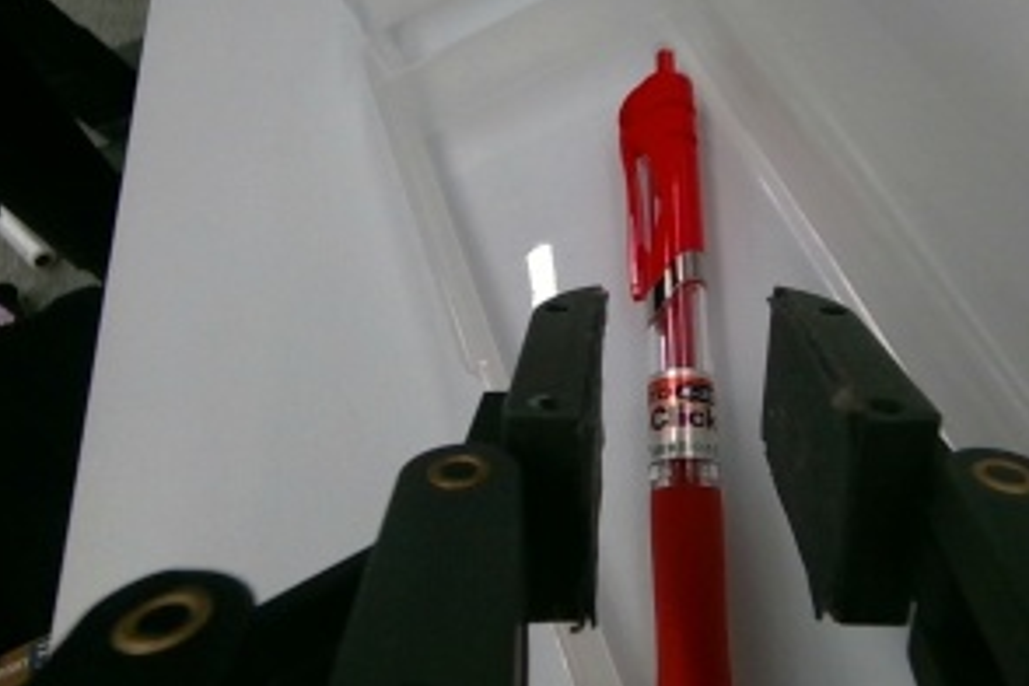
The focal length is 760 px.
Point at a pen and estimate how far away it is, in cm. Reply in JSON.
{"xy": [656, 117], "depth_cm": 15.6}
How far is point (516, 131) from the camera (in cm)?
17.7
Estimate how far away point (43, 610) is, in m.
0.243
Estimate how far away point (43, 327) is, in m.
0.303
